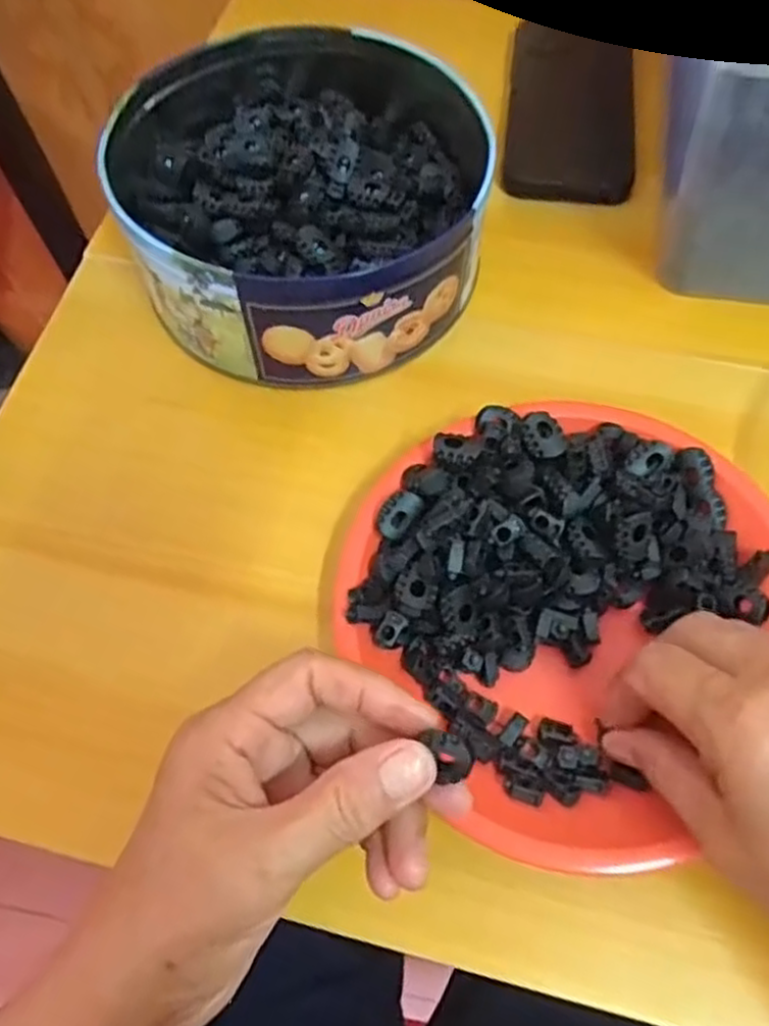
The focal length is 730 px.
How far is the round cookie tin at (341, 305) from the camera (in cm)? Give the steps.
Edge pixels: (95, 165), (494, 165)
Real size ≈ 22.3 cm
Size in pixels = 494 - 95 = 399 px
Distance = focal length × real size / size in pixels = 730 × 22.3 / 399 = 40.8 cm
